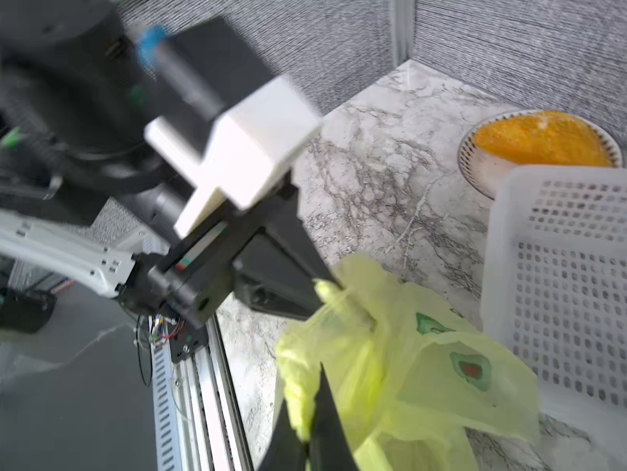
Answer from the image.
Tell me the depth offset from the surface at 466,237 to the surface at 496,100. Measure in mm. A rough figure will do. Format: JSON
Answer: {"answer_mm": 124}
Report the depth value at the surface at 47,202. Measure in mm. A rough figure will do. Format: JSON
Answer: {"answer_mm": 163}
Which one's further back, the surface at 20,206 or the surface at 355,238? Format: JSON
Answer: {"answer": "surface at 355,238"}
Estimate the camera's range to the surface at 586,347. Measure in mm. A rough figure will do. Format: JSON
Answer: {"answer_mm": 321}
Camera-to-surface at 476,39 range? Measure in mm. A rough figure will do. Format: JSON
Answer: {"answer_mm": 570}
